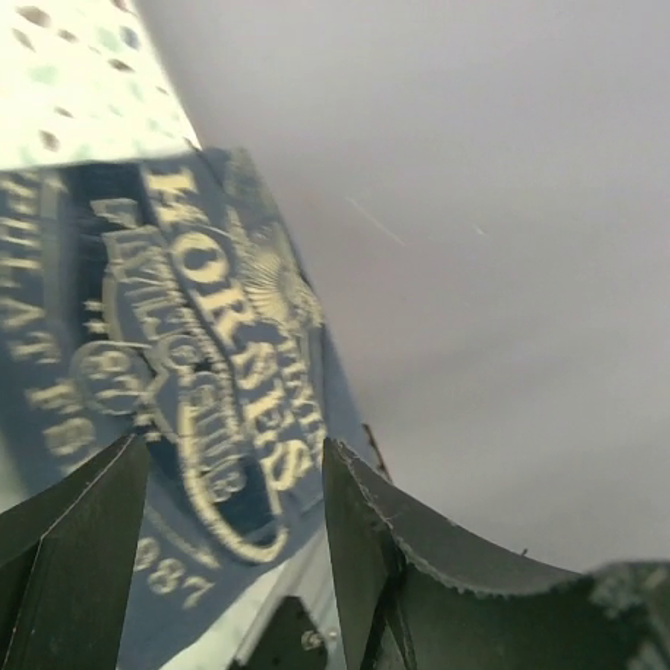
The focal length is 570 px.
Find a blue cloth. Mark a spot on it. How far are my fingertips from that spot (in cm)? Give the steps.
Where the fingertips would meet: at (232, 450), depth ≈ 14.8 cm
Blue cloth: at (132, 296), depth ≈ 29.3 cm
Ahead = object depth - fingertip depth = 29.3 - 14.8 = 14.5 cm
Right of the fingertips ≈ -5.9 cm
Down from the fingertips ≈ -5.5 cm
Straight-line distance = sqrt(ahead^2 + right^2 + down^2) = sqrt(14.5^2 + (-5.9)^2 + (-5.5)^2) = 16.6 cm
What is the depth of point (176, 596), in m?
0.277
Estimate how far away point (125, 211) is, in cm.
30.4
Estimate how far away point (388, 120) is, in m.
0.421
